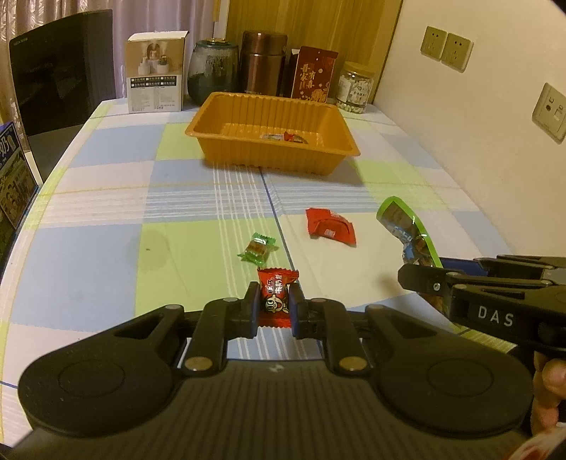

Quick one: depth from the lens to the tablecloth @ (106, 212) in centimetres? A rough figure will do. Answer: 31 cm.
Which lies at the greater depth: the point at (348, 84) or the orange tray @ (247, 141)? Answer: The point at (348, 84).
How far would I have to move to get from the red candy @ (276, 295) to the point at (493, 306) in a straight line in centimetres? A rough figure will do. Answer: 11 cm.
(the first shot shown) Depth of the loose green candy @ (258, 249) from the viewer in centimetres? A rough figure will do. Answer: 30 cm.
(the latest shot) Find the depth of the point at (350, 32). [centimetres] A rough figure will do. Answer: 61 cm.
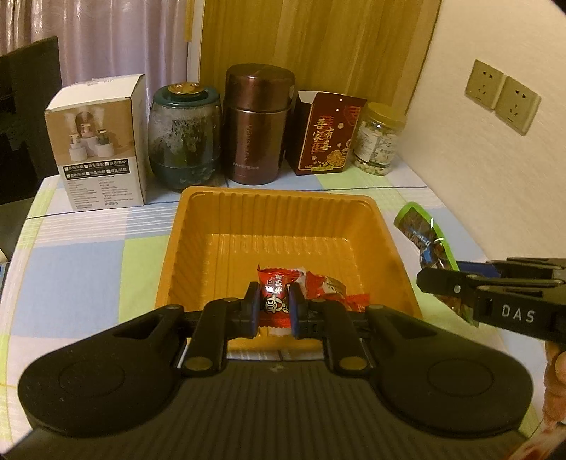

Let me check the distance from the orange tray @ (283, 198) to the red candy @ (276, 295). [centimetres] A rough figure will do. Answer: 23 cm.
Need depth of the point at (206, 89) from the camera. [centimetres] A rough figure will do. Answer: 37 cm.
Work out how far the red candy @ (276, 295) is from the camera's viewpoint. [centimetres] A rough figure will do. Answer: 15 cm.
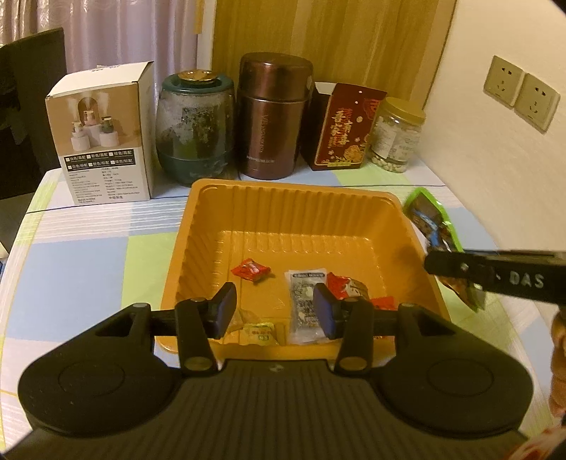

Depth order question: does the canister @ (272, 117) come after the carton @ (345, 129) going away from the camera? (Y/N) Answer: N.
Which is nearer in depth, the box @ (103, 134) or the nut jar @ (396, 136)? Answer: The box.
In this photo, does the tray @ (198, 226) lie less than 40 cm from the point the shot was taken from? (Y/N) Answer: Y.
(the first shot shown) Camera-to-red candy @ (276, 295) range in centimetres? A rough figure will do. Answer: 15 cm.
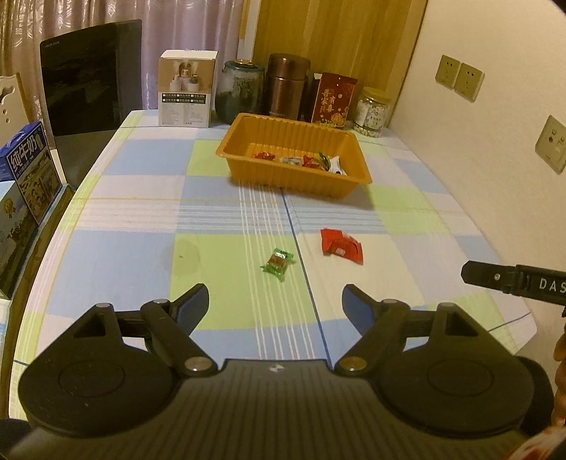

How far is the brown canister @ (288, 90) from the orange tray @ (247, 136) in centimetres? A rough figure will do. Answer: 18 cm.
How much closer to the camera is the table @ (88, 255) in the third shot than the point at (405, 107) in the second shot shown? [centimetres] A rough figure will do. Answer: 30 cm.
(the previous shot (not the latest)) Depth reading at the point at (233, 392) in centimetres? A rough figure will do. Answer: 5 cm.
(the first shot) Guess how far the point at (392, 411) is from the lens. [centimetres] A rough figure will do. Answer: 4 cm.
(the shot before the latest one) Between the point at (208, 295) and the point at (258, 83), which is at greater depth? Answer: The point at (258, 83).
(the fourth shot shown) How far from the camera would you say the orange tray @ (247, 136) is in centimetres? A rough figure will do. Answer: 59 cm.
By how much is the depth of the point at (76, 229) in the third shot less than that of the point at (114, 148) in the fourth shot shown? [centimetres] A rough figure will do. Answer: 20 cm.
